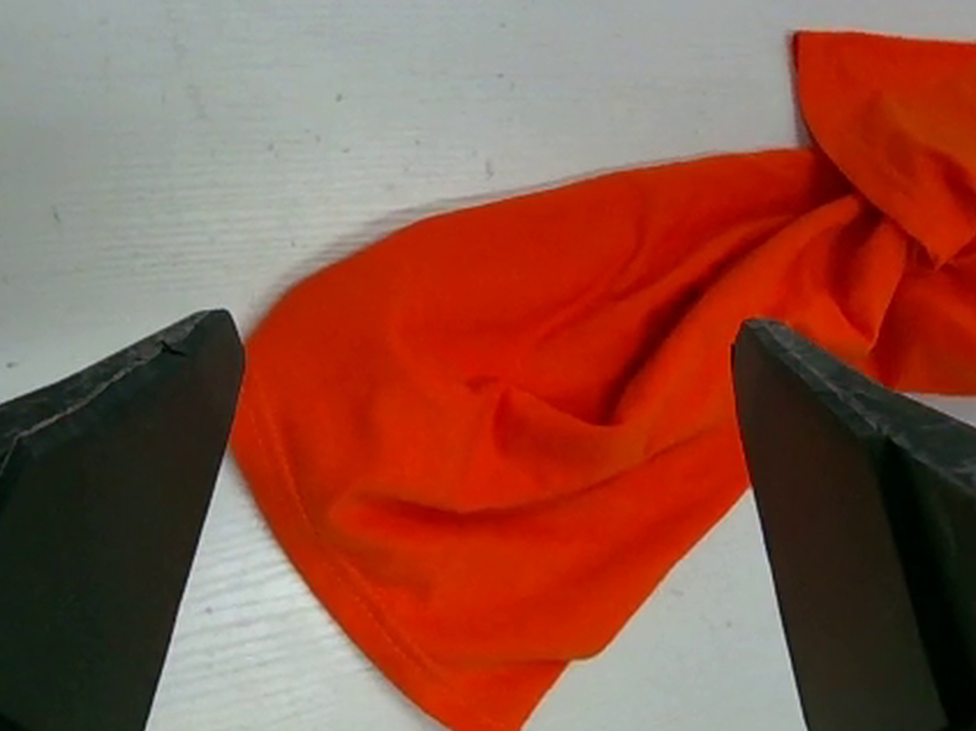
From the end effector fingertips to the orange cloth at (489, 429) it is 7.8 in.
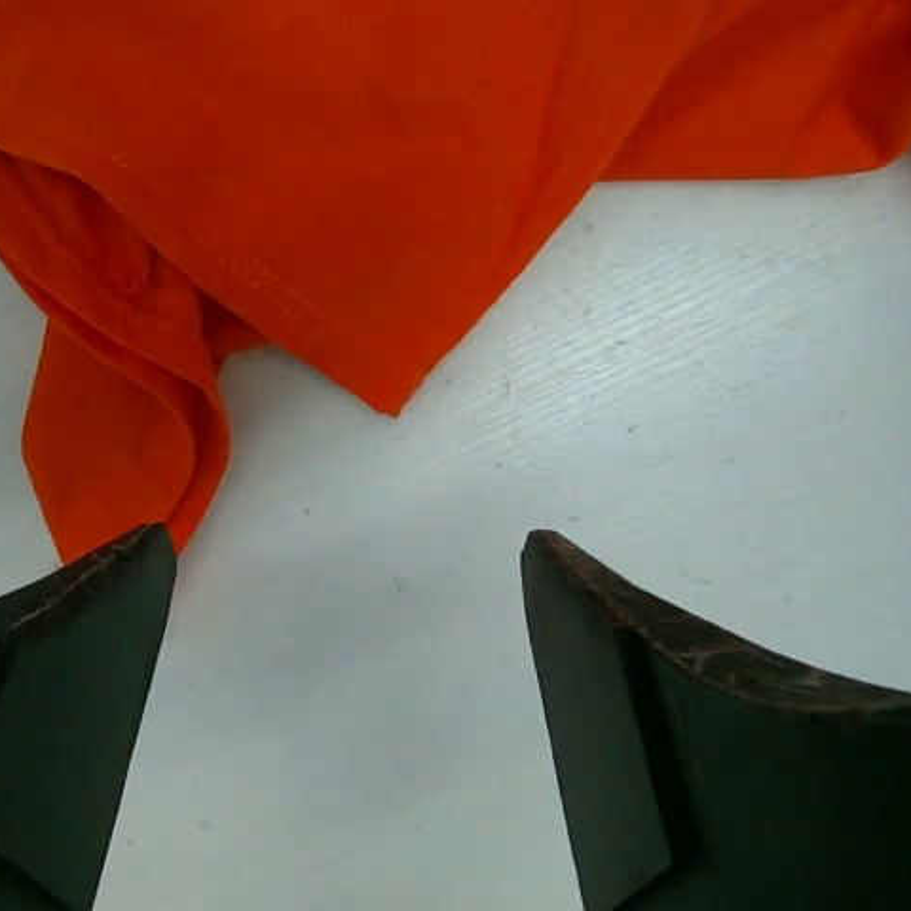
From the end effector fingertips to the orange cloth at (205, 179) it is 4.6 in.
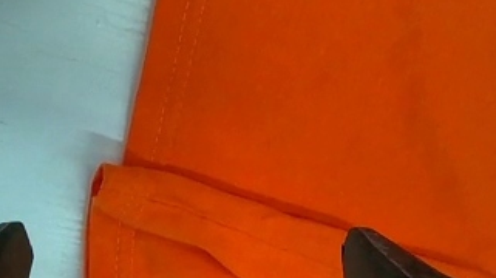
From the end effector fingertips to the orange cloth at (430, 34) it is 5.9 in.
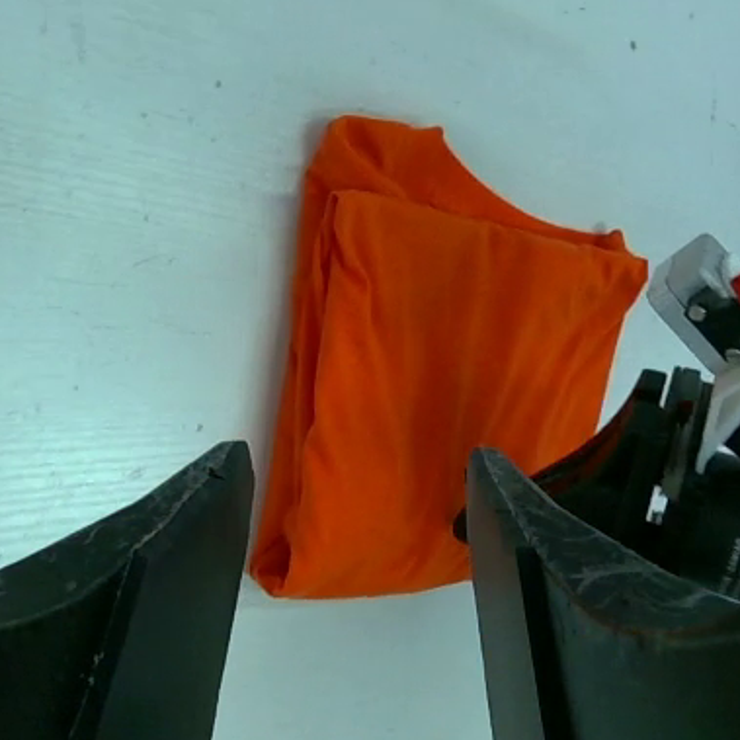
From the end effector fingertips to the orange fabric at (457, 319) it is 9.1 in.
